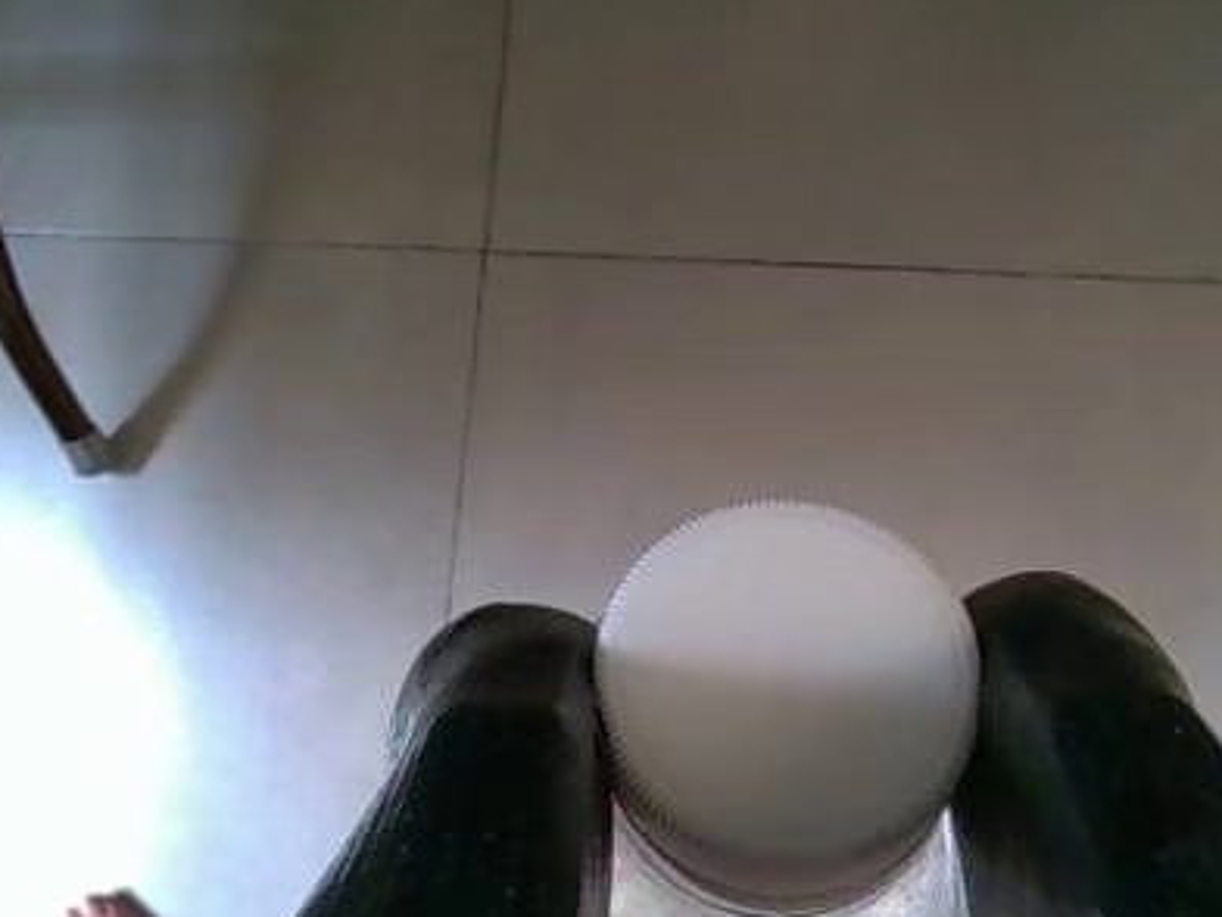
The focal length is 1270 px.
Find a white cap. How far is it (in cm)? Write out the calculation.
Pixel: (784, 662)
Edges: (756, 503), (831, 905)
Size in pixels = sqrt((831 - 756)**2 + (905 - 503)**2) = 409 px
Actual size ~ 2.8 cm
Distance = focal length * actual size / size in pixels = 1270 * 2.8 / 409 = 8.7 cm
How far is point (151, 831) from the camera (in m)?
0.745
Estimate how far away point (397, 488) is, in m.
0.725
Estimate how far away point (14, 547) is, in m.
0.773
